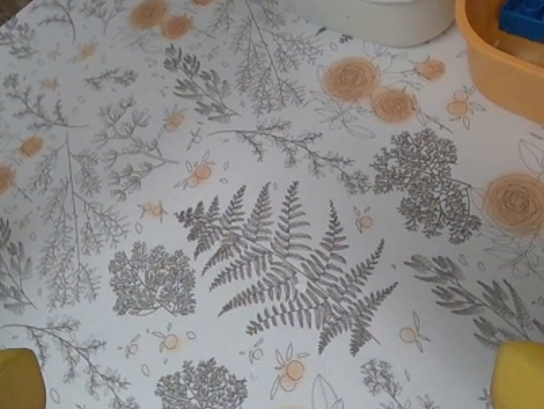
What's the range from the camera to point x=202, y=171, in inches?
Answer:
15.3 in.
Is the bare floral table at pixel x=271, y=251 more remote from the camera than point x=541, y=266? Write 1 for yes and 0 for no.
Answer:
1
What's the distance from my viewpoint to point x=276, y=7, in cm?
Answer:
44.4 cm.
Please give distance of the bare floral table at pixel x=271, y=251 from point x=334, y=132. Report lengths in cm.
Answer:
9.7 cm.
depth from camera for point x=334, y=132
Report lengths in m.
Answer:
0.374 m.
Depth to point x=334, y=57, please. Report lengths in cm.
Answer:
40.3 cm.
